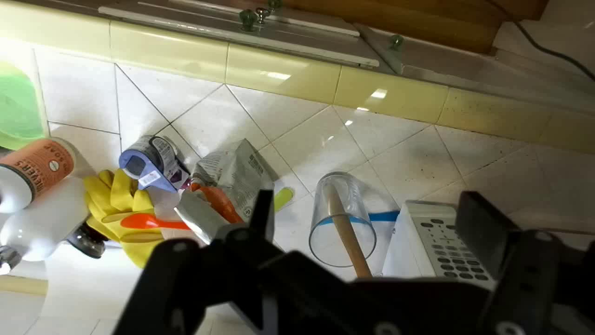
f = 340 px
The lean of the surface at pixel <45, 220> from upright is 10 degrees.
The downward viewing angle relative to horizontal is 61 degrees.
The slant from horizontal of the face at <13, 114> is 22 degrees.
